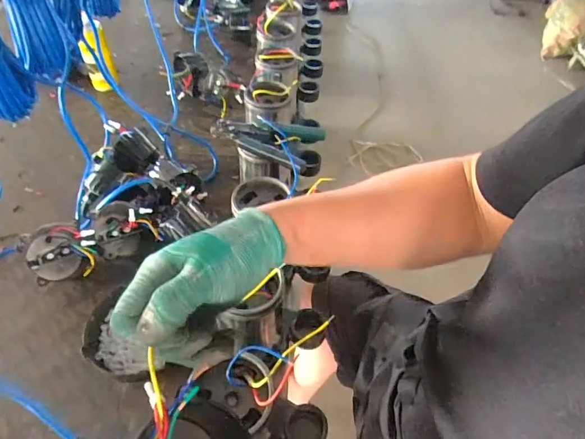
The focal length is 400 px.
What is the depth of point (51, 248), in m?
0.652
